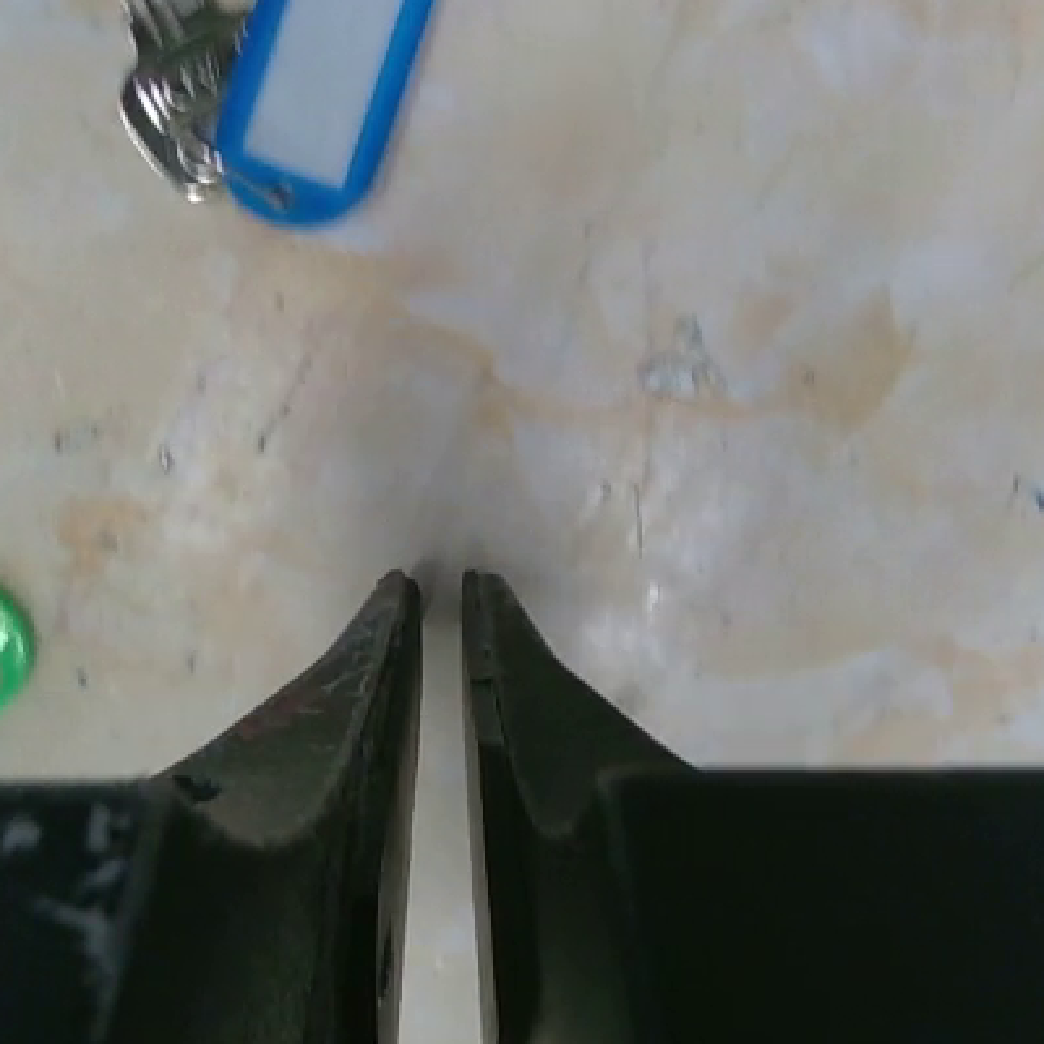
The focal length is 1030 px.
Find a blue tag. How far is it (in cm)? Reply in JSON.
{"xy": [343, 11], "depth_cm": 13.8}
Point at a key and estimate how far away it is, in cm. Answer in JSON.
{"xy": [186, 37], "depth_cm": 13.8}
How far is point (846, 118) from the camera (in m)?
0.14
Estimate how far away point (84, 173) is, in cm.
14.1
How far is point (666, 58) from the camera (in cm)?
14.1
